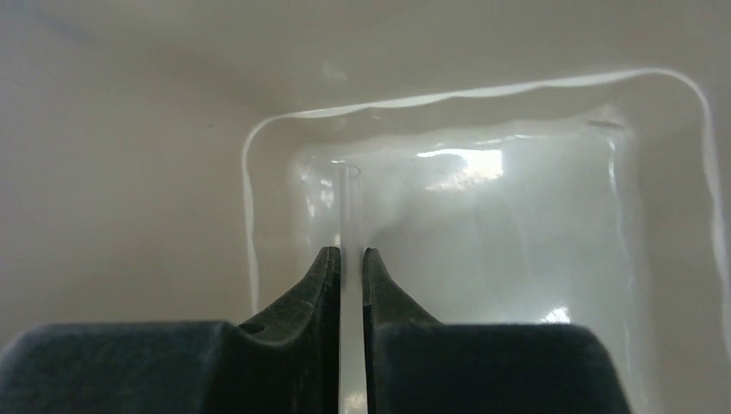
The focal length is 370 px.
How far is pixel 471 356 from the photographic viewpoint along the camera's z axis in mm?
32

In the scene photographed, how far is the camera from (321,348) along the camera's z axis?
3.49 inches

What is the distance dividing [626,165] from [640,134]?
15 millimetres

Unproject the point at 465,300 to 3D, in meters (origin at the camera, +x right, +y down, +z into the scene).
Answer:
(0.049, 0.045, 0.185)

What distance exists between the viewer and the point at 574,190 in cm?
17.7

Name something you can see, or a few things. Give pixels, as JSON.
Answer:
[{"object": "thin clear tube", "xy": [349, 216]}]

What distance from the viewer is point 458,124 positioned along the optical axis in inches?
7.32

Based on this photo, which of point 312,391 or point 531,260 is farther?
point 531,260

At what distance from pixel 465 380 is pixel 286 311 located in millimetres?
60

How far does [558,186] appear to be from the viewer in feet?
0.585

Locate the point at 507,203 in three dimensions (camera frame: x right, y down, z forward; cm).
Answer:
(6.9, -0.3, 18.3)

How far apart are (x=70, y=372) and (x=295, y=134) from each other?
0.171 m

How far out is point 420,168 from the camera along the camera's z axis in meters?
0.192

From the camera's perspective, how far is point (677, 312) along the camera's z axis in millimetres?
157

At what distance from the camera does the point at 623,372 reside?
0.031 metres

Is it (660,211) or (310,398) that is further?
(660,211)

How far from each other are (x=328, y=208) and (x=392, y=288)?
0.106 meters
